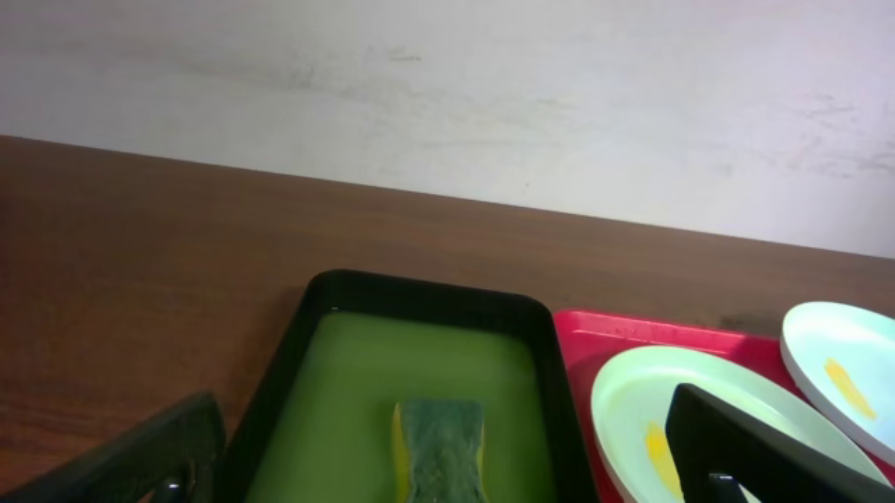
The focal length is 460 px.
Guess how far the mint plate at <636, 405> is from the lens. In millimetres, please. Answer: 333 mm from the camera.
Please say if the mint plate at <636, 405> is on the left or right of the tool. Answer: Confirmed: right.
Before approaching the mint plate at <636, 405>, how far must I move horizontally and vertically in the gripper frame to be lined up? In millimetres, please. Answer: The gripper should go 139 mm right and 176 mm down.
